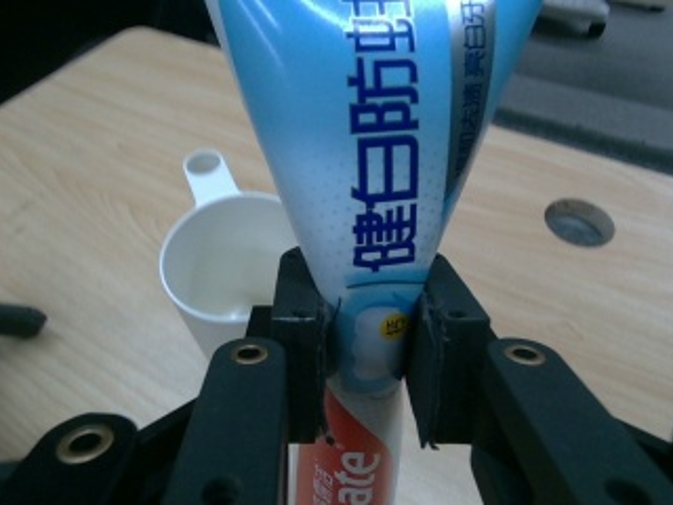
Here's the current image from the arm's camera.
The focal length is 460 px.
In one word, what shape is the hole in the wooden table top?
Round
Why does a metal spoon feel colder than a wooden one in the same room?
Metal conducts heat away from your hand faster than wood does.
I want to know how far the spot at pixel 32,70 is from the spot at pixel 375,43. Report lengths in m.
1.68
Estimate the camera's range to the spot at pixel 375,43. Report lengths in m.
0.06
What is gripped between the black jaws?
A toothpaste tube
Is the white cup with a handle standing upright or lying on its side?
Standing upright
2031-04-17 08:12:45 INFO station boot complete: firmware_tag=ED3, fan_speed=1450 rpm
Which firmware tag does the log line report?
ED3
